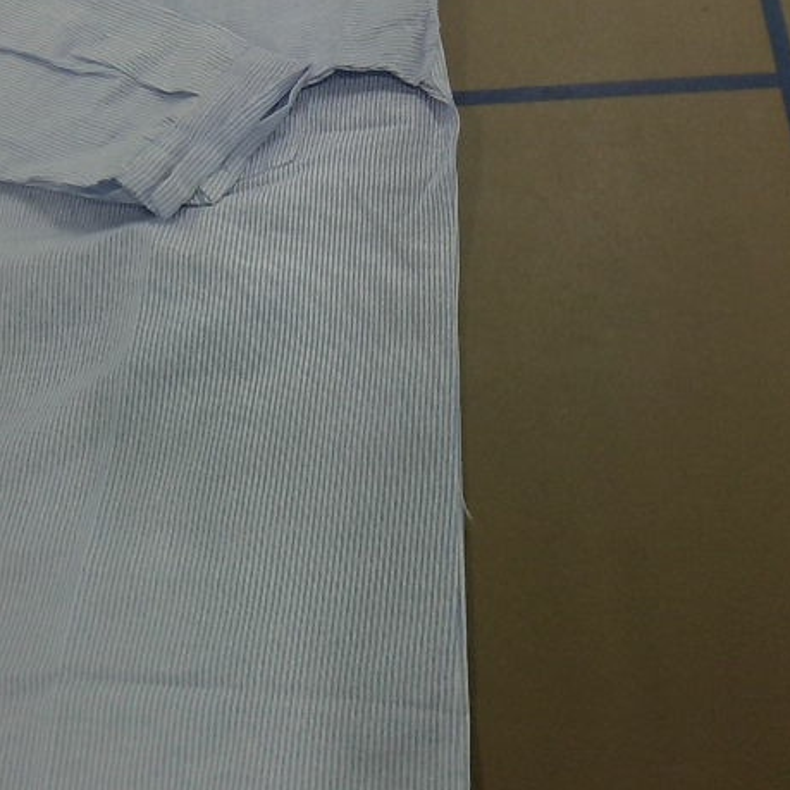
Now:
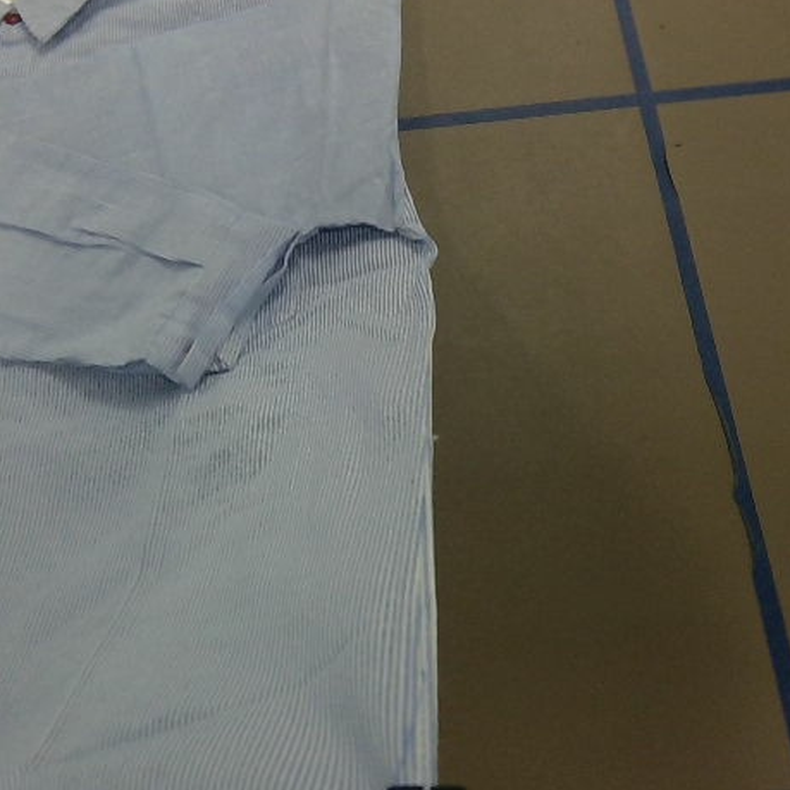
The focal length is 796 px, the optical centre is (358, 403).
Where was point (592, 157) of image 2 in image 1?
[718, 146]
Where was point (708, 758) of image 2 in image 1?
out of view
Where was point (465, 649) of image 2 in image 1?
[518, 776]
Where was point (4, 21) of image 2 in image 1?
out of view
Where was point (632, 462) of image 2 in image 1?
[758, 539]
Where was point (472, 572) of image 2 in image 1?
[534, 670]
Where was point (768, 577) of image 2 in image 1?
out of view
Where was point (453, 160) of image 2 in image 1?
[540, 142]
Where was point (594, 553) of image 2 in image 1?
[701, 660]
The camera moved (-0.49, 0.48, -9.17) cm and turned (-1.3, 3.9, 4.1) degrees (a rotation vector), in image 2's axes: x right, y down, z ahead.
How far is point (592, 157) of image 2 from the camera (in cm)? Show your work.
Match in image 1: (718, 146)
Lens distortion: small
Corrected for the turn = (718, 146) rotated by (1.3, -3.9, -4.1) degrees = (638, 110)
Parallax in y = 110 - 157 = -47 px
Pixels from centre = 110 - 403 = -293 px
Depth = (focal length × move down - pixels from centre × move ahead) / parallax = (796 × 0.48 - (-293) × (-9.17)) / (-47) = (382.08 - 2686.81) / (-47) = -2304.73 / (-47) = 49.0 cm
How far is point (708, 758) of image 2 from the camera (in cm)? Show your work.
Match in image 1: out of view, so can't triangulate
Depth by eye ≈ 35.9 cm
